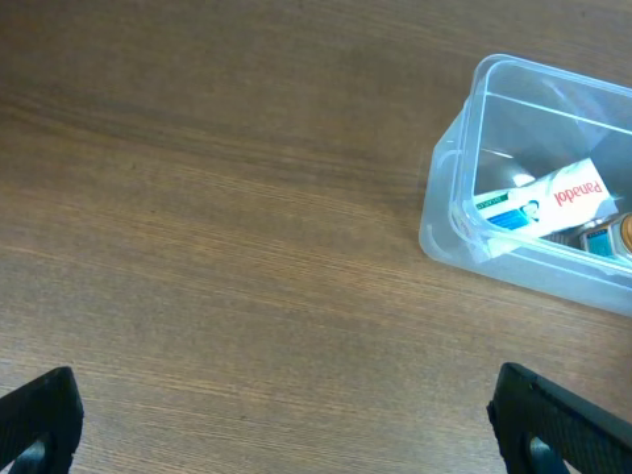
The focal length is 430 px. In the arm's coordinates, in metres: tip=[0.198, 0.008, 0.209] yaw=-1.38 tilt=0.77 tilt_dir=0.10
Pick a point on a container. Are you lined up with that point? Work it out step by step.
Container: at (545, 117)
Spot straight below the gripper: (259, 377)
Error right in the image: about 0.208 m
Error up in the image: about 0.189 m
Image right, in the arm's axes = (cos(yaw), sin(yaw)) = (cos(-1.38), sin(-1.38)) = (0.190, -0.982)
Image up, in the arm's axes = (-sin(yaw), cos(yaw)) = (0.982, 0.190)
Move = error right * image right + error up * image up = 0.208 * (0.190, -0.982) + 0.189 * (0.982, 0.190) = (0.225, -0.168) m
New position = tip + move = (0.198, 0.008) + (0.225, -0.168) = (0.423, -0.160) m
Length of the move = sqrt(0.225^2 + (-0.168)^2) = 0.281 m
Lined up (within 0.02 m)? 0.281 >= 0.02, so no
